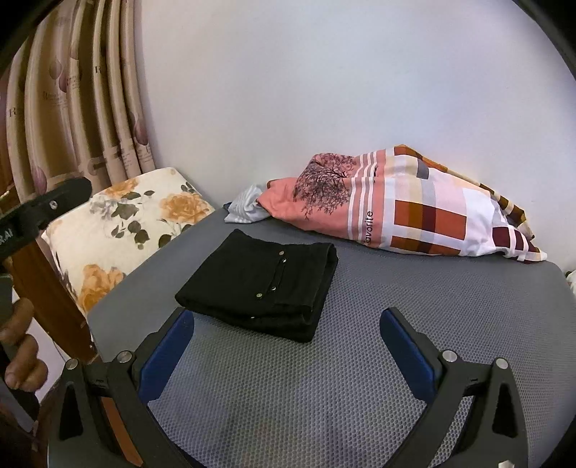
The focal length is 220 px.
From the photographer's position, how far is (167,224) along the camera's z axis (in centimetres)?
64.2

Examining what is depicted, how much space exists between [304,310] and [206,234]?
0.430m

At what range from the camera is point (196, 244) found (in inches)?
22.79

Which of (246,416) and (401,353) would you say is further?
(246,416)

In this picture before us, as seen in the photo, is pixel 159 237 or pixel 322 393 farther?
pixel 159 237

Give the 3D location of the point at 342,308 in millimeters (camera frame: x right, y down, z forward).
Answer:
(91, 107, 343)

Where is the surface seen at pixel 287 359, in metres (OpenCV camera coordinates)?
(0.002, 0.162, 0.278)

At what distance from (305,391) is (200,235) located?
0.518 metres

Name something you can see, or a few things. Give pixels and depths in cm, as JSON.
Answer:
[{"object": "pale striped cloth", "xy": [247, 209], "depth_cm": 62.0}]

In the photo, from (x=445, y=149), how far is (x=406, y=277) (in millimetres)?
351

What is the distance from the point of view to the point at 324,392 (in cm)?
22.8

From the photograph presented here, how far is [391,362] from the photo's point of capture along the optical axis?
24.3cm

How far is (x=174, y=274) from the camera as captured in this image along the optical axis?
47.7cm

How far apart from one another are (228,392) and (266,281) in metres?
0.197

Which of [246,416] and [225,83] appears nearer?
[246,416]

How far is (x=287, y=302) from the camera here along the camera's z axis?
0.313 meters

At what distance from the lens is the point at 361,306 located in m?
0.338

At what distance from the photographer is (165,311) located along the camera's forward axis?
376mm
